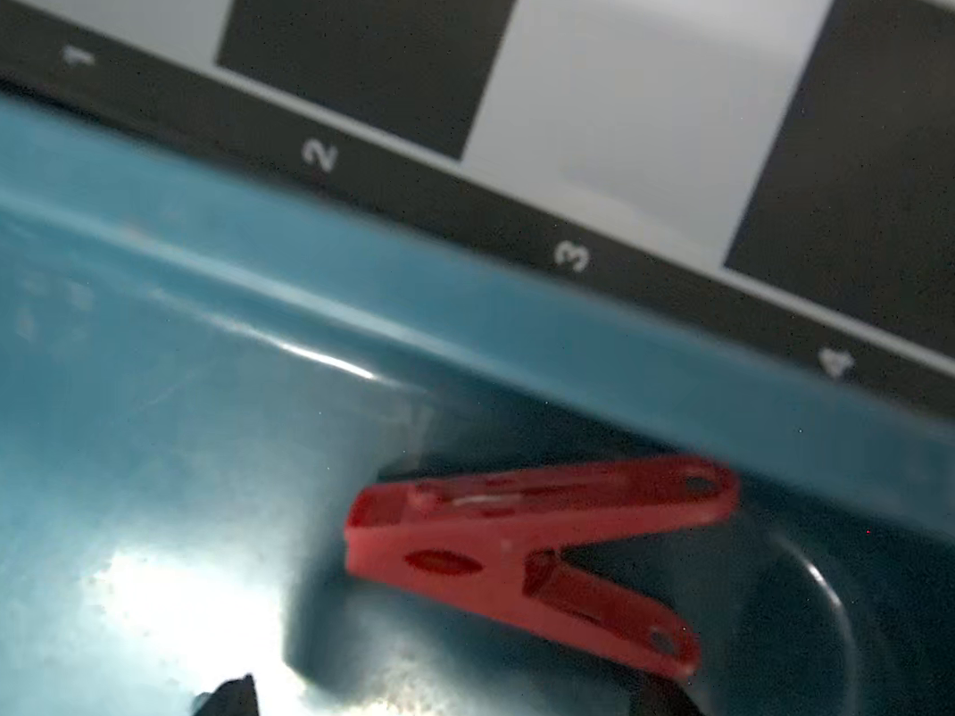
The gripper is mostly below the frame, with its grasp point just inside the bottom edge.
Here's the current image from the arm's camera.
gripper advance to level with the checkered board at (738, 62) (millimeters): 11
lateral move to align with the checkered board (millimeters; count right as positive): 33
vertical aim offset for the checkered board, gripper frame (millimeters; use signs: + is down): -86
